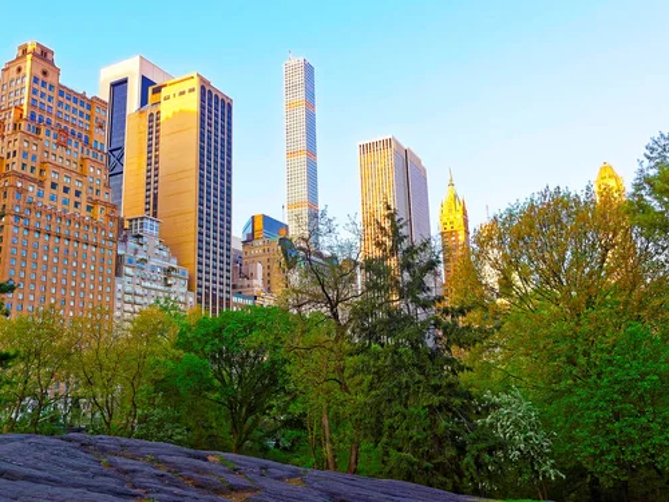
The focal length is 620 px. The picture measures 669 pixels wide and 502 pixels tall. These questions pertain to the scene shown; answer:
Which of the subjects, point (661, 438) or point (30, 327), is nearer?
point (661, 438)

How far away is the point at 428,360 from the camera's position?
29.9 metres

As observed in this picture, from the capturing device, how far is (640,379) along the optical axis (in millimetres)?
27867

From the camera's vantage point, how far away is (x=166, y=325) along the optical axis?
49924mm

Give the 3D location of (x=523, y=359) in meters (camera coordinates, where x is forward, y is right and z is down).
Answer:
(33.66, 10.21, 5.86)

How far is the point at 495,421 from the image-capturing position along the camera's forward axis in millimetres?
29835

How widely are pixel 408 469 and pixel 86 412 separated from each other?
34495 mm

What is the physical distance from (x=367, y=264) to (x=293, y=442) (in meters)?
24.5

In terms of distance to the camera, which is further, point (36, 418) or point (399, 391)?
point (36, 418)

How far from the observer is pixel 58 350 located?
4358 cm

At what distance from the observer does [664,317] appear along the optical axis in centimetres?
2889

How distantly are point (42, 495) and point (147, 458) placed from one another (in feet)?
19.6

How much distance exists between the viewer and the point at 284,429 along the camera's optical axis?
4767cm

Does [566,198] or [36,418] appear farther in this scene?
[36,418]

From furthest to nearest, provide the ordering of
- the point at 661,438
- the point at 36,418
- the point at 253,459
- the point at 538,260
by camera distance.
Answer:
the point at 36,418 > the point at 538,260 > the point at 661,438 > the point at 253,459

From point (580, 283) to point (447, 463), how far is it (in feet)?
39.1

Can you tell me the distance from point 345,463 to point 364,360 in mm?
13835

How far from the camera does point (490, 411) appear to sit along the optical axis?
3102 cm

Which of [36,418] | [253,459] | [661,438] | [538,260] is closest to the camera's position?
[253,459]

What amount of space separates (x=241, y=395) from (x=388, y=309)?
736 inches

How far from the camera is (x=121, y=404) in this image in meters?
43.4

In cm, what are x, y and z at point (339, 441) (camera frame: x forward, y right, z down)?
(3681, 27, 1135)

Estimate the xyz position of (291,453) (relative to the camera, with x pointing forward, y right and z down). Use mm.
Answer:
(53118, -3769, 17457)
